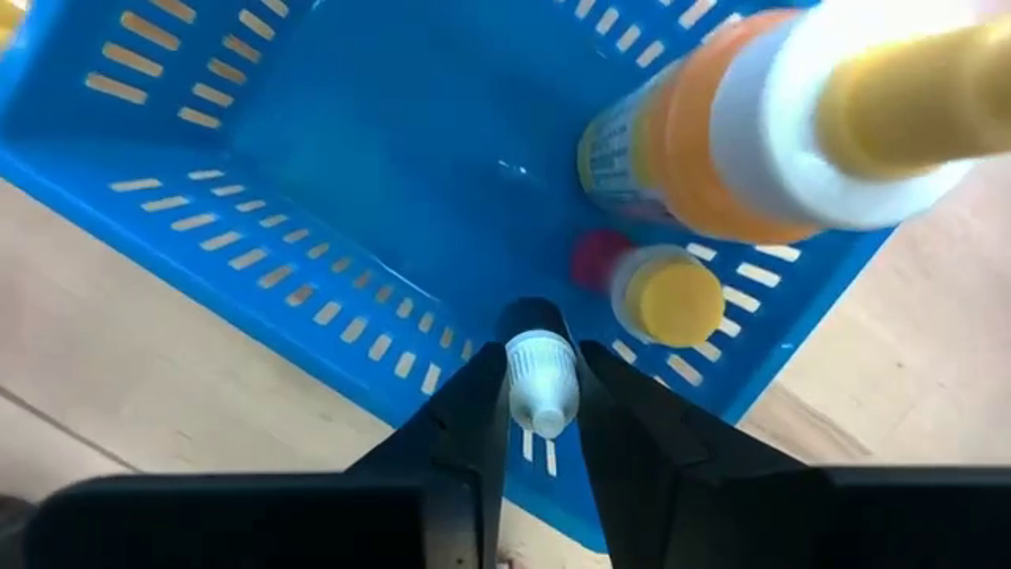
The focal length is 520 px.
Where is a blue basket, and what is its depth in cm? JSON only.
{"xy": [229, 128], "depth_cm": 14.2}
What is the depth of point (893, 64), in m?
0.051
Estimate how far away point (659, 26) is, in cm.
12.4
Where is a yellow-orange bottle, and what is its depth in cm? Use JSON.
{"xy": [787, 139], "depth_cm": 5.9}
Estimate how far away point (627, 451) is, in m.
0.076
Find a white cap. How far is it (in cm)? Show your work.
Position in the image: (539, 350)
Edges: (538, 331), (547, 438)
Size in the image = √((547 - 538)² + (438 - 331)²) = 107 px
Physical size ≈ 2.1 cm
Distance from the camera = focal length × physical size / size in the image = 520 × 2.1 / 107 = 10.2 cm
